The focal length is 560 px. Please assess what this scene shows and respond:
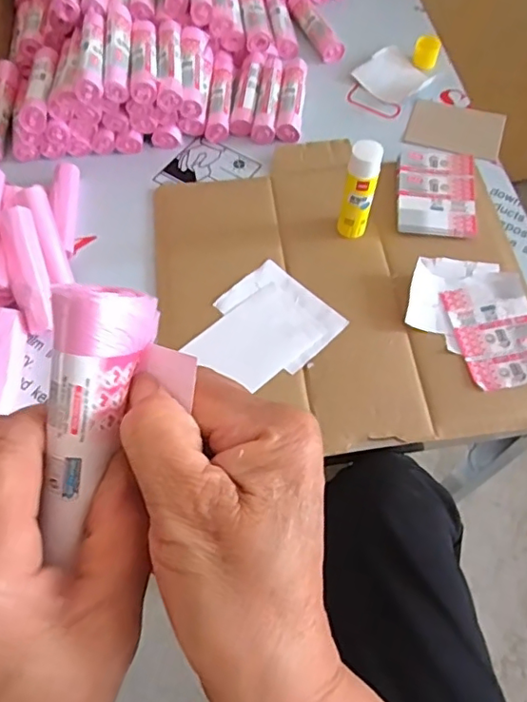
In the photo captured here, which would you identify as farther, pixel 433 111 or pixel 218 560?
pixel 433 111

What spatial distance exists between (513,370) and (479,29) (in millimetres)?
667

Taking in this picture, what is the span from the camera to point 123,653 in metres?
0.169

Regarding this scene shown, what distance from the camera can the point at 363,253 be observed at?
22.84 inches

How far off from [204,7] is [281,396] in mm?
465

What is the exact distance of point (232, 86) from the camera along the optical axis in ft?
2.223

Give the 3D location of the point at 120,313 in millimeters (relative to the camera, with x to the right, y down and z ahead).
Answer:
(-44, -12, 173)

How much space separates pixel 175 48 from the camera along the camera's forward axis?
62.6cm

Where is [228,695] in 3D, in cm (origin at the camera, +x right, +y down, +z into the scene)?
(-0.9, 9.2, 14.9)

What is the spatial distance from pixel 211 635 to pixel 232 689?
1.6 centimetres

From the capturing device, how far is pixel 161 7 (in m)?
0.660

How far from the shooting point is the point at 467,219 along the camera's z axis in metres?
0.581

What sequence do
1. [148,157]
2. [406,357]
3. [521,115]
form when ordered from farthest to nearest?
[521,115] → [148,157] → [406,357]

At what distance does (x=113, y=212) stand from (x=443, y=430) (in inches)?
17.03

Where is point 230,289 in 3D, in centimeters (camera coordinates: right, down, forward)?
(-3.3, -6.1, 55.4)

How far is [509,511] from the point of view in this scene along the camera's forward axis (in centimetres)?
89.8

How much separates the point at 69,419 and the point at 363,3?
0.835m

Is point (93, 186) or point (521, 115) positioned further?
point (521, 115)

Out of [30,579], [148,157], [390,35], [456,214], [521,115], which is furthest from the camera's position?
[521,115]

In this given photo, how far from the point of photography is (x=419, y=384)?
19.91 inches

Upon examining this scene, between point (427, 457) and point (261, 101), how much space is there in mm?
626

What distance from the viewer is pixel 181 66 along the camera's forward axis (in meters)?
0.623

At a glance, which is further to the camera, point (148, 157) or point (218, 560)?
point (148, 157)
